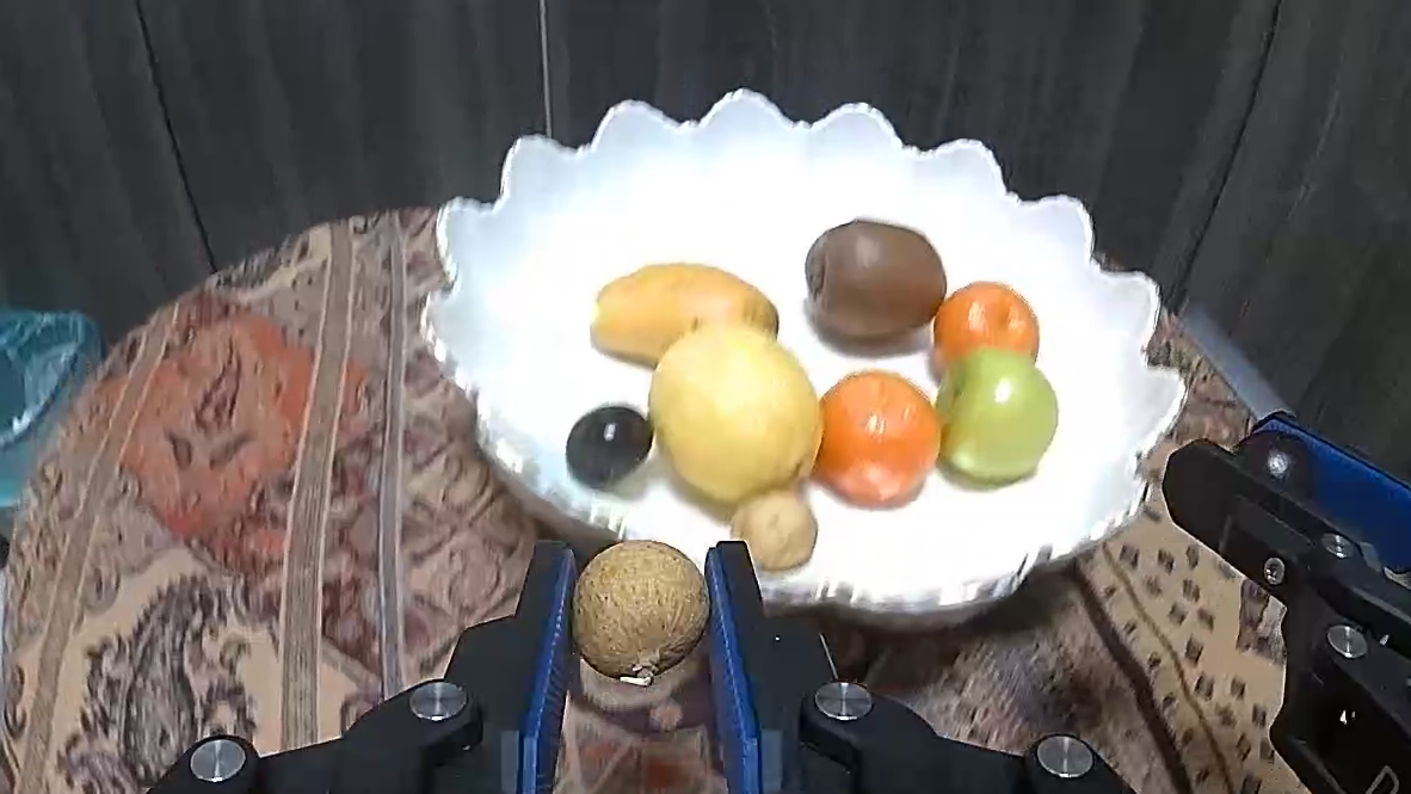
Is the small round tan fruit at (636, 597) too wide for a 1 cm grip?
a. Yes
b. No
a.
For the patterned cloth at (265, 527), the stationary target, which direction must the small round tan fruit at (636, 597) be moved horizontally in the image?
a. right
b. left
b.
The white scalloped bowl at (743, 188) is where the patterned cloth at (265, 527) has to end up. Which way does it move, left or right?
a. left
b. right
b.
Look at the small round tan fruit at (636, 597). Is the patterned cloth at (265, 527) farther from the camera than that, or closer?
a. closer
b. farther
b.
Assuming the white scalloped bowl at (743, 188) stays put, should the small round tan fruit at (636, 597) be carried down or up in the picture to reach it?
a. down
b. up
b.
